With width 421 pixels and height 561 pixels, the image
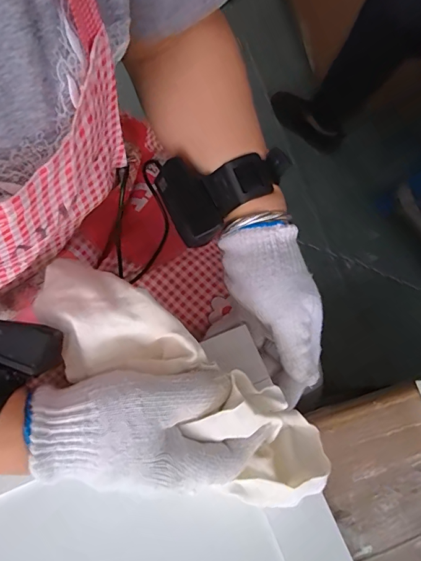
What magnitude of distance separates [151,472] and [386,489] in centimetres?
21.0

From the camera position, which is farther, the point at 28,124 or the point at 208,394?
the point at 208,394

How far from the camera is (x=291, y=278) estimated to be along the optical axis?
312 mm

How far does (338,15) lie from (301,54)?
191 mm

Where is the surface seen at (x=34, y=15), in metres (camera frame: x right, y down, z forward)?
(-0.076, -0.115, 0.180)

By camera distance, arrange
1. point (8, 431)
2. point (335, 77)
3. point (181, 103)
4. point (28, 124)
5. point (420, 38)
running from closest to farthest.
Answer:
point (28, 124), point (8, 431), point (181, 103), point (420, 38), point (335, 77)

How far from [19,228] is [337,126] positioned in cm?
131.2

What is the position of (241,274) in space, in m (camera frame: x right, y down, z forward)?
(0.025, -0.005, 0.331)

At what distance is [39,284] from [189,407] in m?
0.21

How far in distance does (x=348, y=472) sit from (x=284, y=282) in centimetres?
17.2

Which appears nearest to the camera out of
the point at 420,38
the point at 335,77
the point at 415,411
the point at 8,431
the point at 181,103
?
the point at 8,431

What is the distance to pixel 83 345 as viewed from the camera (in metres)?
0.28

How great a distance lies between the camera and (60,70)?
201mm

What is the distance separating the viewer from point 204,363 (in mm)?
282

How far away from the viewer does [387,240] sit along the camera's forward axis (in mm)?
1281

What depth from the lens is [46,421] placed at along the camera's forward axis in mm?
240

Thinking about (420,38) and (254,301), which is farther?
(420,38)

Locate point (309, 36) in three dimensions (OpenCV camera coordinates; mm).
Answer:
(318, -782, 1323)

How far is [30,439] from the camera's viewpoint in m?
0.23

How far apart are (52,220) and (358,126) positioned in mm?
1264

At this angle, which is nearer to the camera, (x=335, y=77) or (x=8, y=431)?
(x=8, y=431)

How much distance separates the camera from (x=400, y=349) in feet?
3.83

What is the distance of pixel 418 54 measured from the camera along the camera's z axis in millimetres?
898
